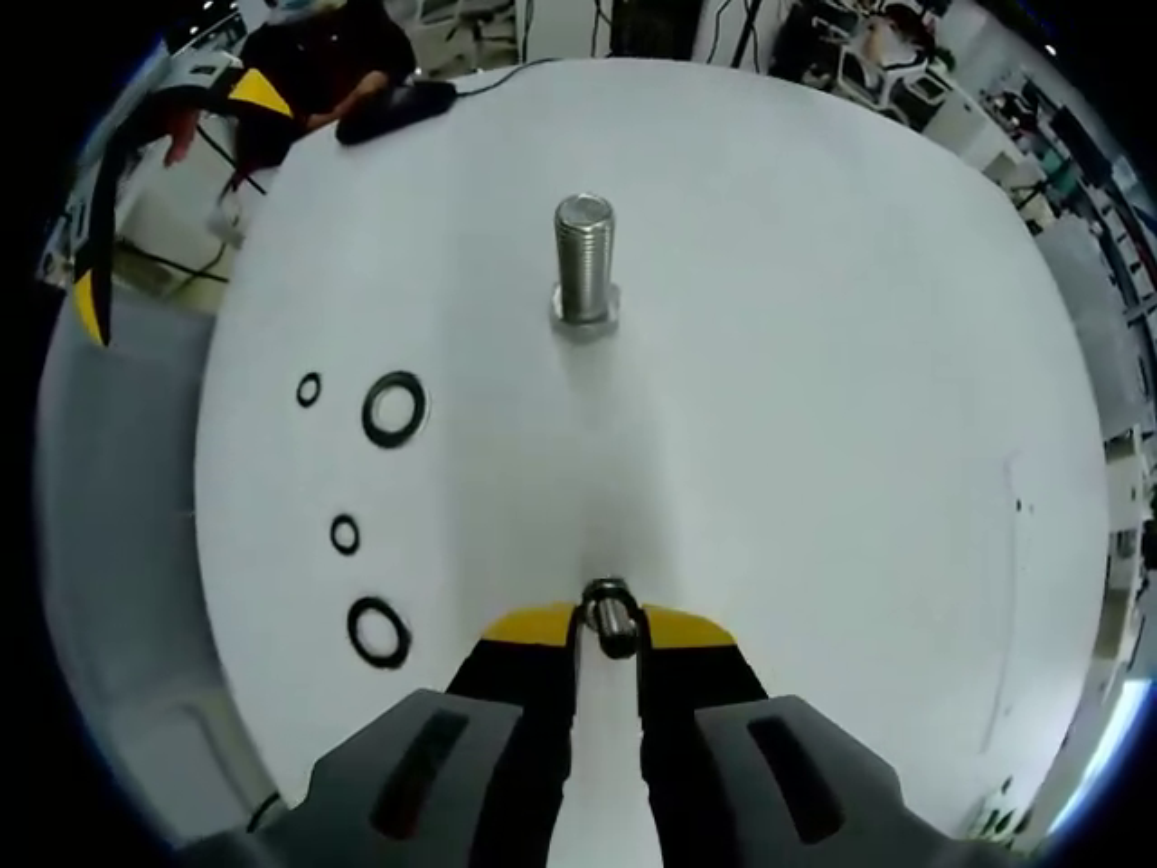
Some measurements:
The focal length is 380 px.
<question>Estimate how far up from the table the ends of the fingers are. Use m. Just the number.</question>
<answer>0.017</answer>
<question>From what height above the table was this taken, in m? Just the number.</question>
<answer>0.152</answer>
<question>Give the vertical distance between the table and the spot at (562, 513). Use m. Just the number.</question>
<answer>0.000</answer>
